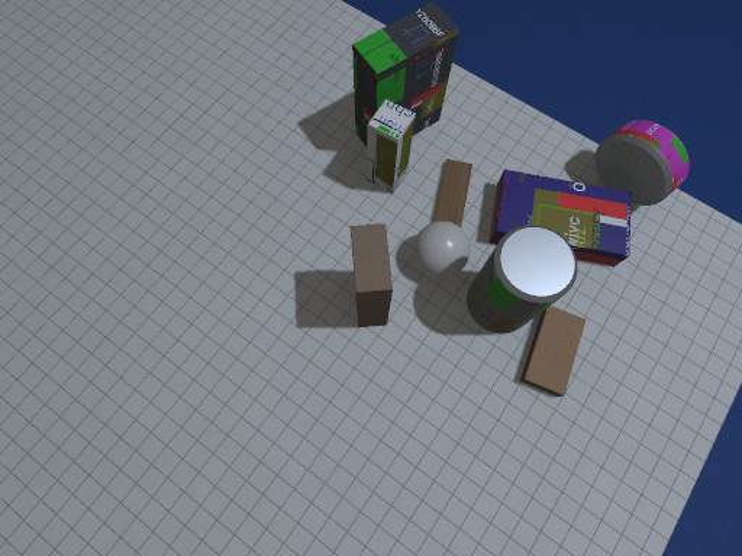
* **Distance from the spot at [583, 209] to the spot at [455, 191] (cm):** 13.1
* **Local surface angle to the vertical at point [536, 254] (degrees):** 90
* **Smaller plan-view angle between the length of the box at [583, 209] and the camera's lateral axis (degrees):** 12
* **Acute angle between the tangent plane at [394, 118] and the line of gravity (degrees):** 90
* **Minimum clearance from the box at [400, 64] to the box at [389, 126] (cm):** 0.5
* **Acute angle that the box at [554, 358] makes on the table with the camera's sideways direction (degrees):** 67
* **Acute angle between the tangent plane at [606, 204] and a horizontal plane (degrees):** 0
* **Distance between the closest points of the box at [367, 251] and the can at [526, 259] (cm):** 8.3
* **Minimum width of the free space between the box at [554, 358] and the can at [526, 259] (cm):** 1.1
